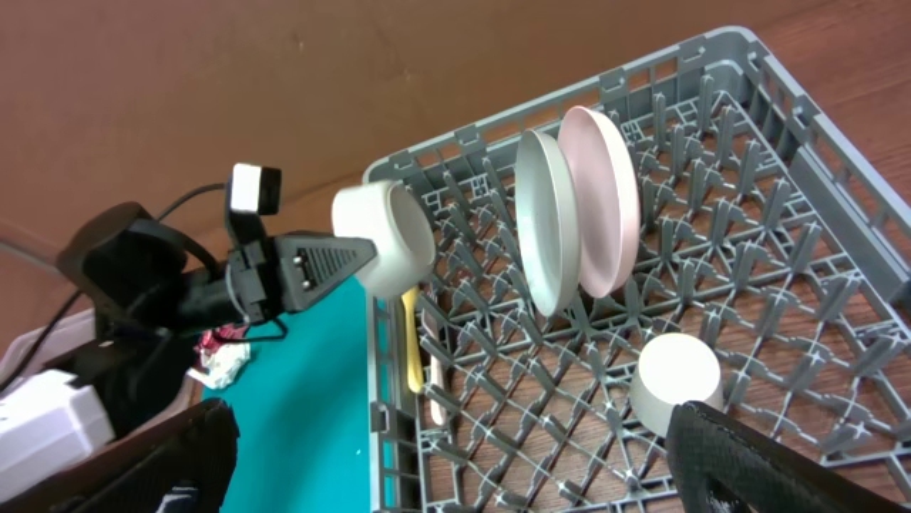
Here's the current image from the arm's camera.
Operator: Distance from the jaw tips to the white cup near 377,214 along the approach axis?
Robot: Close to 30.5 centimetres.
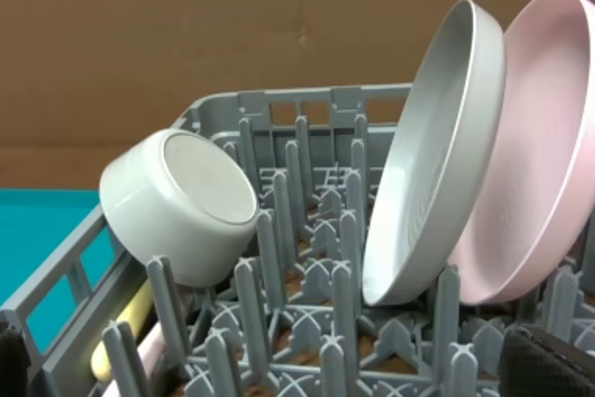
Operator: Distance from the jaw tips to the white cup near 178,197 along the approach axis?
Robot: Close to 20.5 centimetres.
